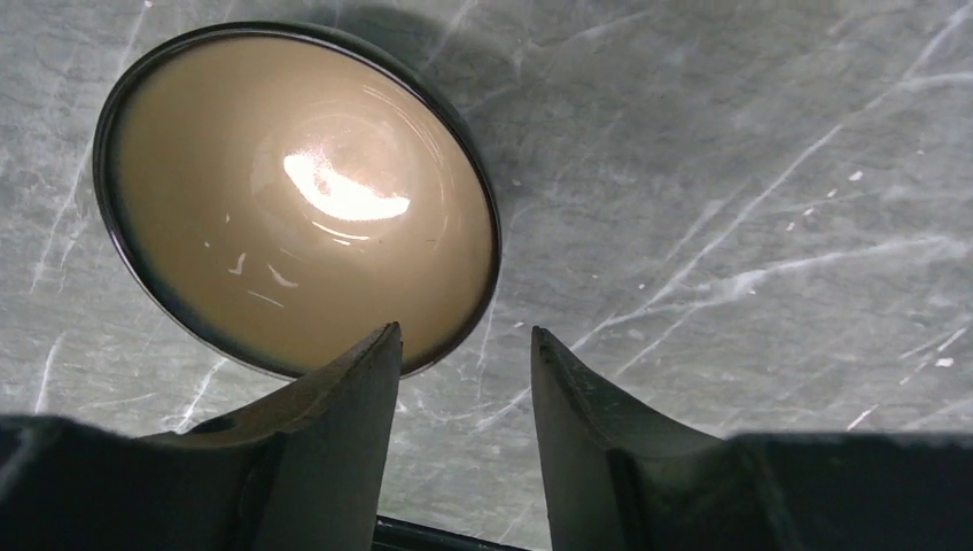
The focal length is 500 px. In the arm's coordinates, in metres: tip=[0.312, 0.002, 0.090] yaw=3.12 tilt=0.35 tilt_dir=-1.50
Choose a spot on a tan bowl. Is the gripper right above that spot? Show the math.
Tan bowl: at (295, 198)
Where the gripper would land: (469, 303)
Error right in the image ≈ -0.067 m
Error up in the image ≈ 0.022 m
Image right, in the arm's axes = (cos(yaw), sin(yaw)) = (cos(3.12), sin(3.12)) = (-1.000, 0.022)
Image up, in the arm's axes = (-sin(yaw), cos(yaw)) = (-0.022, -1.000)
Move = error right × image right + error up × image up = -0.067 × (-1.000, 0.022) + 0.022 × (-0.022, -1.000) = (0.067, -0.023) m
New position = tip + move = (0.312, 0.002) + (0.067, -0.023) = (0.379, -0.021) m
Length of the move = √(0.067² + (-0.023)²) = 0.071 m
Lined up (within 0.02 m)? 0.071 ≥ 0.02, so no
